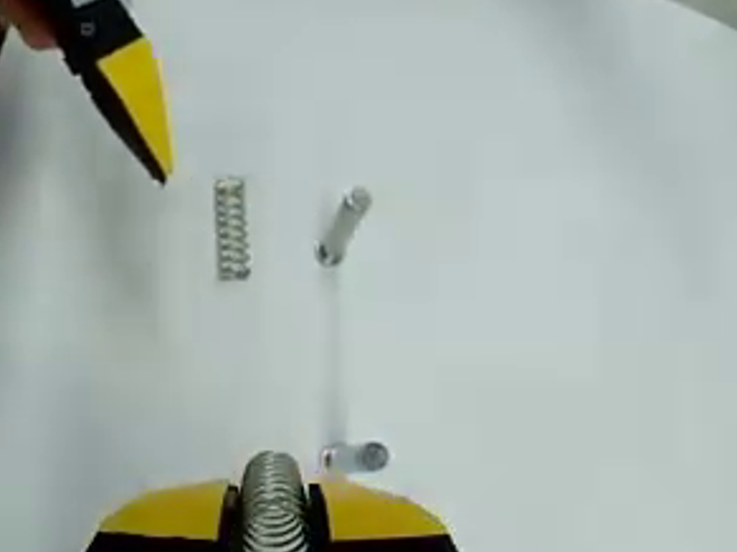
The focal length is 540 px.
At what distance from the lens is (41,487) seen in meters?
0.19

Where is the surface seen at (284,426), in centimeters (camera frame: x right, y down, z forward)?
(-3.6, 6.9, 23.5)

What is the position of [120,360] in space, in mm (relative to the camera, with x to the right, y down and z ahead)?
(-111, 40, 224)

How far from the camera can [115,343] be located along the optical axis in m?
0.23

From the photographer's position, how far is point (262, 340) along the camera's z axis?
0.25 m

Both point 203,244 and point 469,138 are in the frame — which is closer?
point 203,244

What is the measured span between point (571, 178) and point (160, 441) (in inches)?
11.67

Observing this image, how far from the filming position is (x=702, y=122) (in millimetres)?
436

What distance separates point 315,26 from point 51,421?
29.0cm

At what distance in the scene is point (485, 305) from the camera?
28.8 centimetres

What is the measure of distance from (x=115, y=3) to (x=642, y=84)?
0.44m

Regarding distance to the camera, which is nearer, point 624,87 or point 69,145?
point 69,145

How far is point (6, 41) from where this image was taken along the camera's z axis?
26.9cm

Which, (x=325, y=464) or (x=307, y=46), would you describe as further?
(x=307, y=46)

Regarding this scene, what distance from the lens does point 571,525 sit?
0.26 metres

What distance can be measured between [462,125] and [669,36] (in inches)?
14.11

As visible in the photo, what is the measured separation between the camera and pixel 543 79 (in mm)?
377
